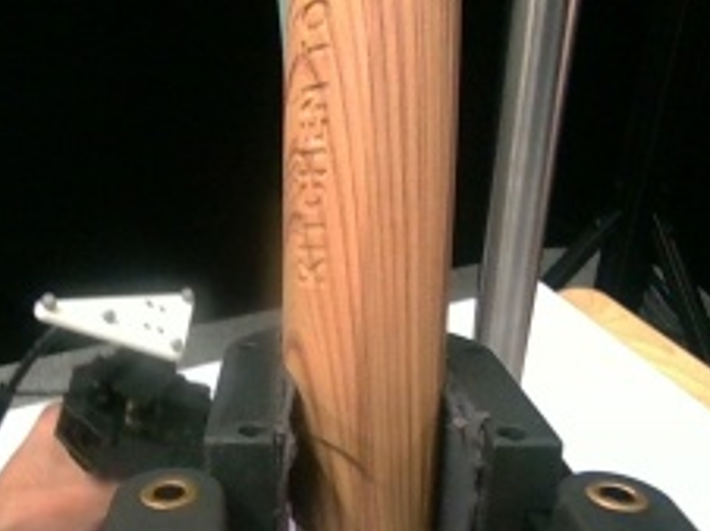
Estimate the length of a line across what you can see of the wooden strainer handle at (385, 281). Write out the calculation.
Actual span ≈ 2.1 cm
Edges: (284, 278), (445, 283)
Span in pixels = sqrt((445 - 284)^2 + (283 - 278)^2) = 161 px
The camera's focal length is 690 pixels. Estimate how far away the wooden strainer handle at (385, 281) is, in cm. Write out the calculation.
Distance = focal length * actual span / span in pixels = 690 * 2.1 / 161 = 9.0 cm
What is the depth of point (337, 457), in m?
0.089
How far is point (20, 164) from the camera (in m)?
1.124
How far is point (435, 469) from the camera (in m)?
0.091
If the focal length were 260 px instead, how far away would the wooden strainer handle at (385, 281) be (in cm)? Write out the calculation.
Distance = focal length * actual span / span in pixels = 260 * 2.1 / 161 = 3.4 cm
